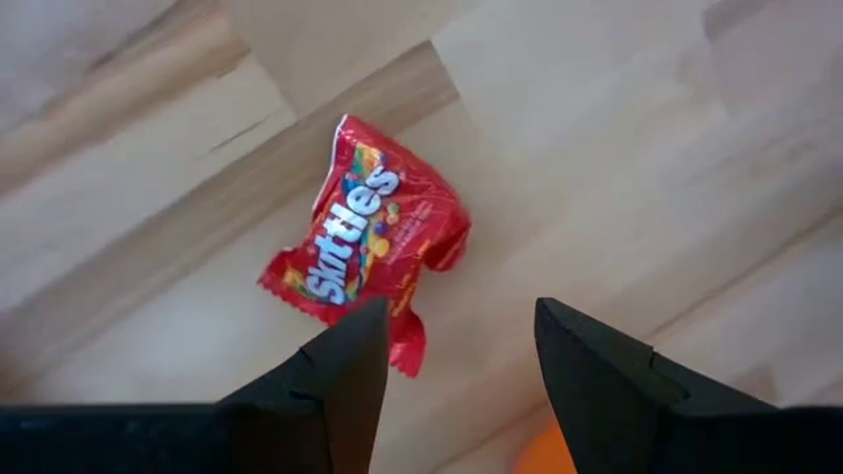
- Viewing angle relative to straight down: 20 degrees
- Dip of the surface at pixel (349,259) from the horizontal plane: 22 degrees
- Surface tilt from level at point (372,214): 25 degrees
